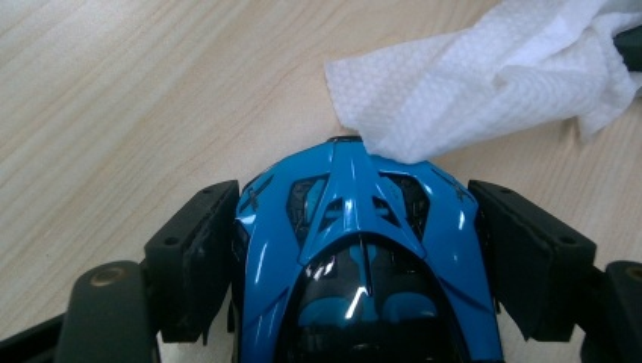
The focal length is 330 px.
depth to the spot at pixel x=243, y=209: 7.8 cm.
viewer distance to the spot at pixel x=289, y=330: 6.7 cm.
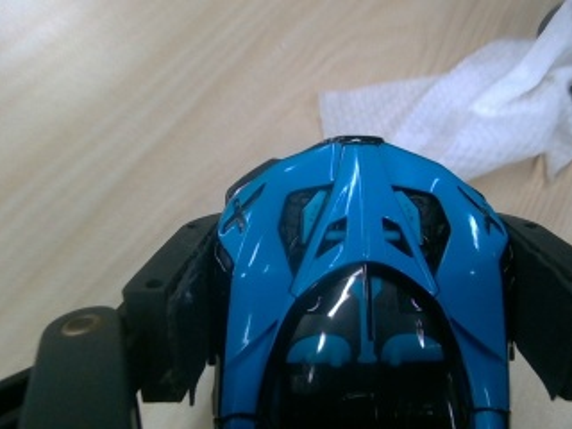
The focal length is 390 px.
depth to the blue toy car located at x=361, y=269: 7.1 cm.
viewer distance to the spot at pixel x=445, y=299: 7.0 cm.
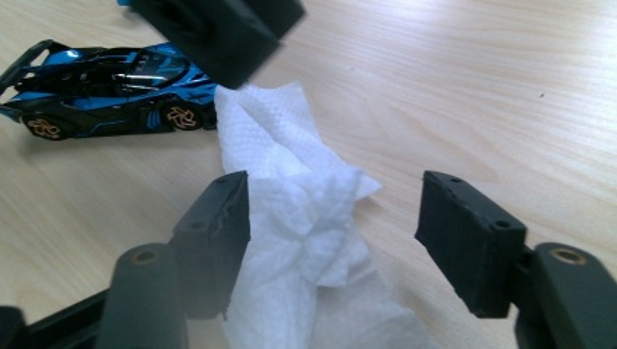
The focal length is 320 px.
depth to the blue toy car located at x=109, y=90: 18.5 cm.
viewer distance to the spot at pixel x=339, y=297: 12.3 cm.
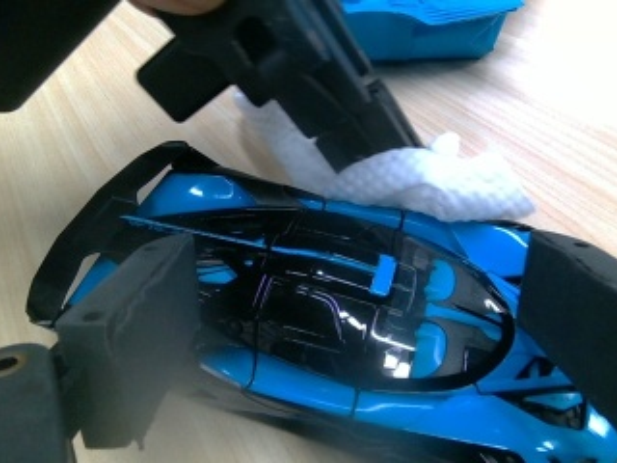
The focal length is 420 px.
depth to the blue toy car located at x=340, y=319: 9.6 cm.
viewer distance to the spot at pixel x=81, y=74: 25.0 cm.
